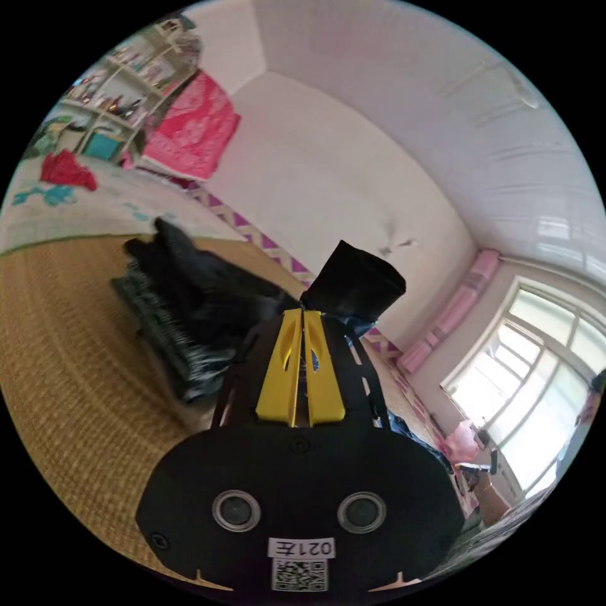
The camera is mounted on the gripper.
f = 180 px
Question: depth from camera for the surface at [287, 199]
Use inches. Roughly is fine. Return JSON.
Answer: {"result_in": 65}

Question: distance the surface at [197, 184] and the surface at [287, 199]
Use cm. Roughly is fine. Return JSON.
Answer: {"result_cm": 100}

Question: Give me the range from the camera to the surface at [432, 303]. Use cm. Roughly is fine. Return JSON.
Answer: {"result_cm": 207}

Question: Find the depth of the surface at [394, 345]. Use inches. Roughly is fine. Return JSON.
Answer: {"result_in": 89}

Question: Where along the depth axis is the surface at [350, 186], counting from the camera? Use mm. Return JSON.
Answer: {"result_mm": 1608}

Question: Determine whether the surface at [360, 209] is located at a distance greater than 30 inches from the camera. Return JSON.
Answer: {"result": true}

